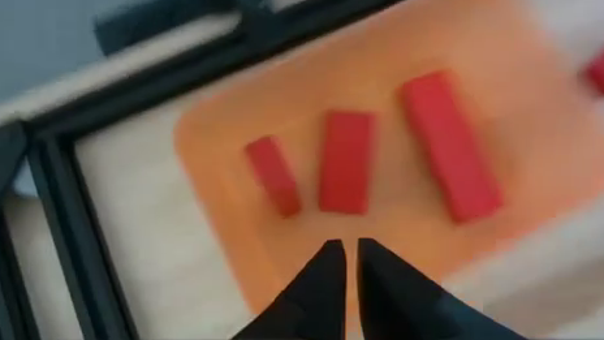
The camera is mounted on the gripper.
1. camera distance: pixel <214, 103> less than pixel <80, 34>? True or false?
True.
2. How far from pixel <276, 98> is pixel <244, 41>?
Approximately 5.2 cm.
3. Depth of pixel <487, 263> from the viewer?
Approximately 24.5 cm.
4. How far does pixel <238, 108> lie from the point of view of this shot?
Approximately 23.2 cm.
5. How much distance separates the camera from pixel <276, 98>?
Approximately 24.3 cm.
